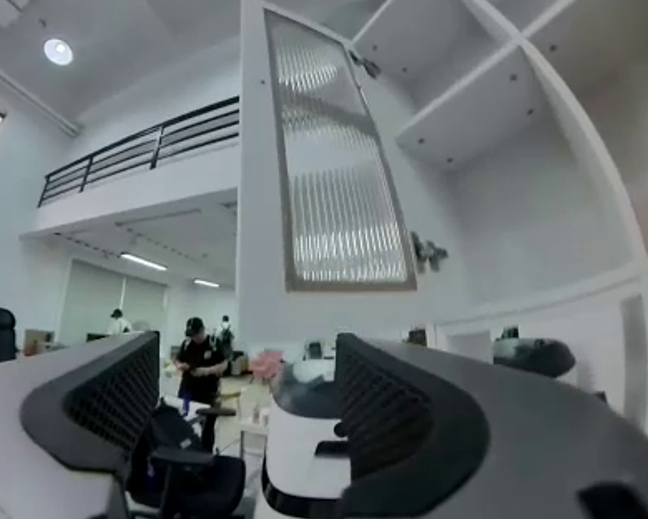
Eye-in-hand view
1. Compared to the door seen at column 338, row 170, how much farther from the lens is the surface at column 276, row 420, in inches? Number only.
21.7
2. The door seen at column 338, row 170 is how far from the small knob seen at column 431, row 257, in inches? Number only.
8.0
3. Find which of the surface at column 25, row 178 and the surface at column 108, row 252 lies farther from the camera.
surface at column 108, row 252
